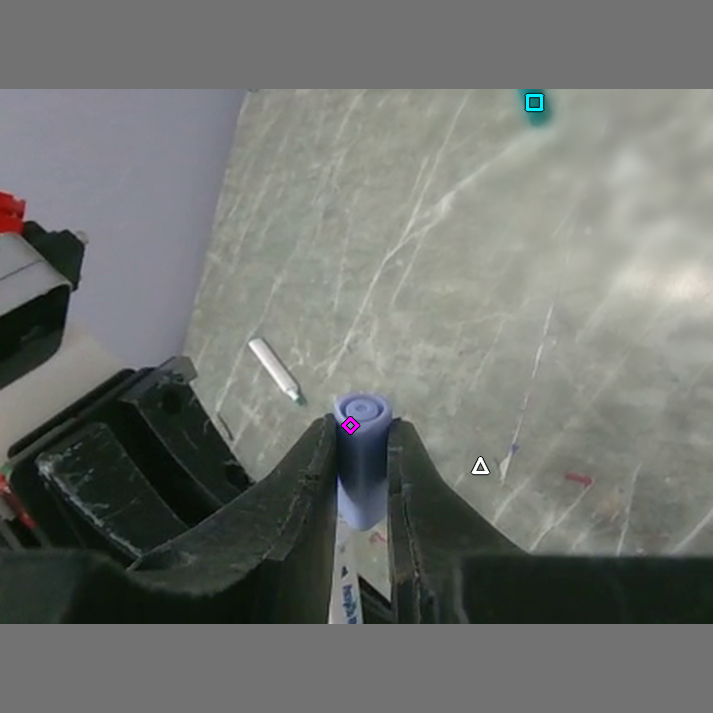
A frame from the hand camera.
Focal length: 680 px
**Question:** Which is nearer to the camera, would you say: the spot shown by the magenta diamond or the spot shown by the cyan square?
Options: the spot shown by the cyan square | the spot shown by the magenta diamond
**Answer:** the spot shown by the magenta diamond

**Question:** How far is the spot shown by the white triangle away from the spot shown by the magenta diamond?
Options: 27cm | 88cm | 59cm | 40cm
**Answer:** 27cm

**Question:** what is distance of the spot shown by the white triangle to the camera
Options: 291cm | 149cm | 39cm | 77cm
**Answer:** 39cm

